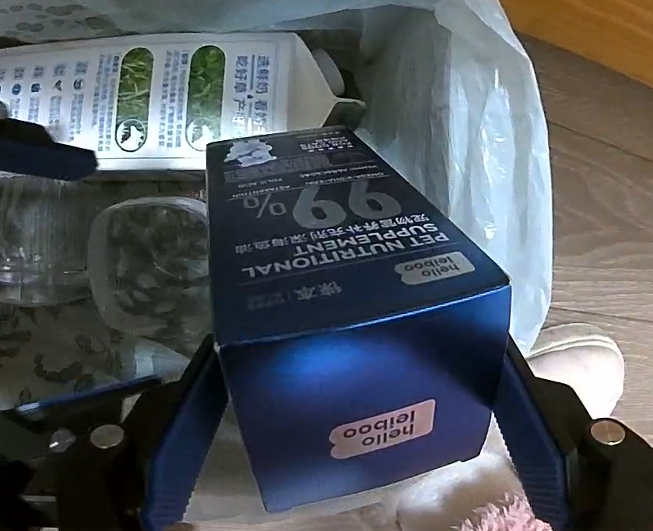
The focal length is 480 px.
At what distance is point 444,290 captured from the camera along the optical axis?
8.6 centimetres

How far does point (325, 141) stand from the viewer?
0.508 feet

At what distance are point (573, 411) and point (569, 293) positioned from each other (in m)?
0.347

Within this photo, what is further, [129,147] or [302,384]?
[129,147]

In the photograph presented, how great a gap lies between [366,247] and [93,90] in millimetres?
181

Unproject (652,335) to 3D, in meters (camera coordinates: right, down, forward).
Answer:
(0.333, 0.082, 0.411)

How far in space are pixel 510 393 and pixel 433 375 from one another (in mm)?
18

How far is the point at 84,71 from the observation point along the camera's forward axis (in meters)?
0.204

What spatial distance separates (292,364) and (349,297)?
16mm

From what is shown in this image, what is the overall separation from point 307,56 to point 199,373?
0.543 feet

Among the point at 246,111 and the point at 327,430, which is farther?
the point at 246,111

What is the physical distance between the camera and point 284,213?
116 mm

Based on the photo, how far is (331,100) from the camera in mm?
213

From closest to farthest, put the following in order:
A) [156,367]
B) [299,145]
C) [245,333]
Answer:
[245,333], [299,145], [156,367]

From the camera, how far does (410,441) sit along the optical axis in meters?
0.101

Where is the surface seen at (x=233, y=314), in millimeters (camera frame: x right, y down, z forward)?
(-17, 9, 88)

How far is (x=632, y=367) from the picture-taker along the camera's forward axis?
416mm

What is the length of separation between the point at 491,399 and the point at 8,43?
281 mm

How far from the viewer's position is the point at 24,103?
0.203 m

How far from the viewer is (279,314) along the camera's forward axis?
86 mm

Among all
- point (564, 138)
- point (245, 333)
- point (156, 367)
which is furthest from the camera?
point (564, 138)

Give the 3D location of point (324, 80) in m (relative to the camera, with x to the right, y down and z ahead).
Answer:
(-0.002, -0.085, 0.212)

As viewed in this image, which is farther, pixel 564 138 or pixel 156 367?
pixel 564 138
